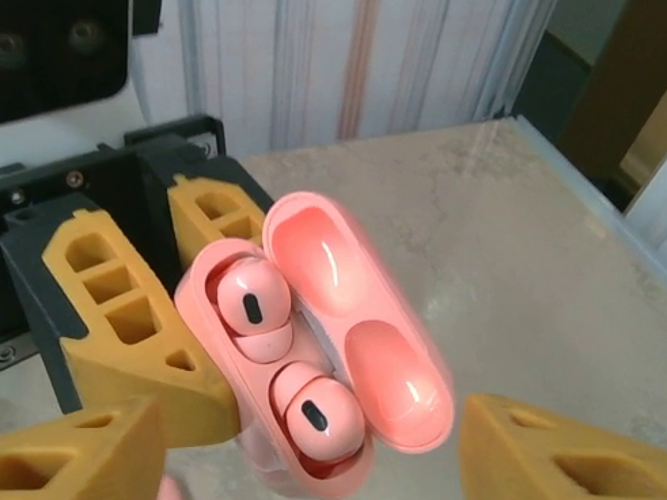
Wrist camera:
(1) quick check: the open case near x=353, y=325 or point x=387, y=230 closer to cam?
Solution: open case near x=353, y=325
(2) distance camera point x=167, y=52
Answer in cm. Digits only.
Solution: 62
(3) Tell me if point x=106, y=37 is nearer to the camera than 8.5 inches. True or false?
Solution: True.
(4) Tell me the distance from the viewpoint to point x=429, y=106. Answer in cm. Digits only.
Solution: 84
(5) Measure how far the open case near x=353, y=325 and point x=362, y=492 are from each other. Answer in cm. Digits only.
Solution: 37
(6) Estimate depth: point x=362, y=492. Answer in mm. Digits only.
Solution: 435
